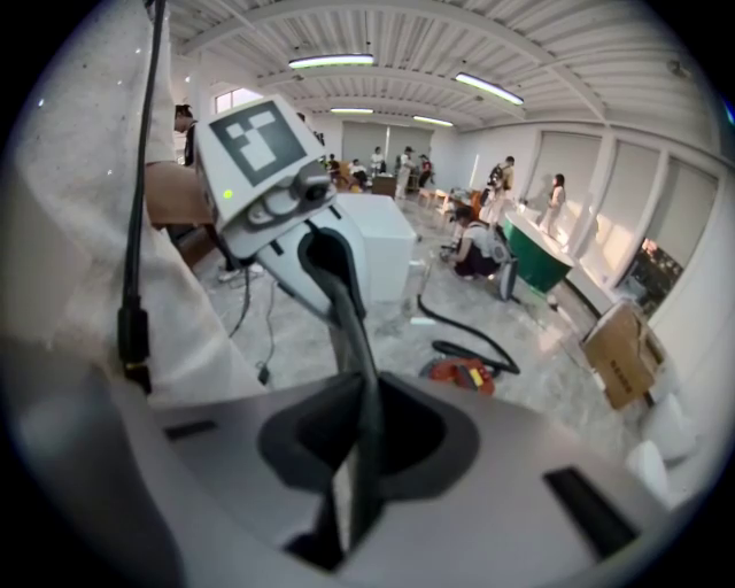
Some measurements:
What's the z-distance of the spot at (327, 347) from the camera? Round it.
1.08 m
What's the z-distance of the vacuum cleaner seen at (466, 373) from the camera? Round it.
0.52 m
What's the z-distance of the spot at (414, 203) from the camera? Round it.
4.50 m
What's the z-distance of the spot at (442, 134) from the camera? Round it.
5.08 m
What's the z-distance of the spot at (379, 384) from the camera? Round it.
0.10 m
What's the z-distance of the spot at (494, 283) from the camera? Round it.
1.80 m
